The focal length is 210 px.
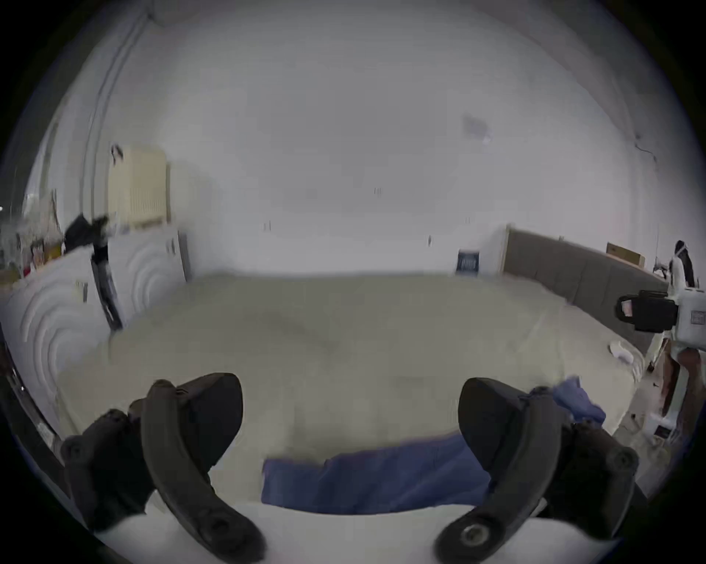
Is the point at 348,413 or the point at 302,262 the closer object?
the point at 348,413

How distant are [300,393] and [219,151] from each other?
1.379 metres

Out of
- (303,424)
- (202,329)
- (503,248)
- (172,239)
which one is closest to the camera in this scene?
(303,424)

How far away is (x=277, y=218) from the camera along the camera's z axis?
1.119m

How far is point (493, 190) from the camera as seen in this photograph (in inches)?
44.15

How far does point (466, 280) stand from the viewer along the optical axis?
1096 mm

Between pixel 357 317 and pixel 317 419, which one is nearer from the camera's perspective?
pixel 317 419

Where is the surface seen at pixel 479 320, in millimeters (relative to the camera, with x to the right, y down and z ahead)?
(444, 131, 644)

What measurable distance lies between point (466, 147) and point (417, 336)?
1238mm

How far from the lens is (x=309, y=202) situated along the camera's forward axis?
110.4 centimetres

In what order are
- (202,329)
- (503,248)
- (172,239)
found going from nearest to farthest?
(202,329)
(172,239)
(503,248)

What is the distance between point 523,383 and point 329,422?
45.0 cm

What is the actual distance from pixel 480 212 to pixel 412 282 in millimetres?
727

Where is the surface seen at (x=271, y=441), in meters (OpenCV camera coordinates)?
(-0.133, 0.259, 0.259)

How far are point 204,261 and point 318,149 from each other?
100.6cm

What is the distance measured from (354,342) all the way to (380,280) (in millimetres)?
576

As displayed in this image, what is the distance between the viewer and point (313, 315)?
2.232 ft

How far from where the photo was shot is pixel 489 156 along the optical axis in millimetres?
1040

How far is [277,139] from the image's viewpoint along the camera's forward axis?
964 millimetres

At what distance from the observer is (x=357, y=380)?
1.335ft

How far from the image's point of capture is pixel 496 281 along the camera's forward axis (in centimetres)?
103.8

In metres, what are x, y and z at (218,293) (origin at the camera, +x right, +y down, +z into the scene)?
(-0.610, 0.050, 0.823)

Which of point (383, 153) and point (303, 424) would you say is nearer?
point (303, 424)
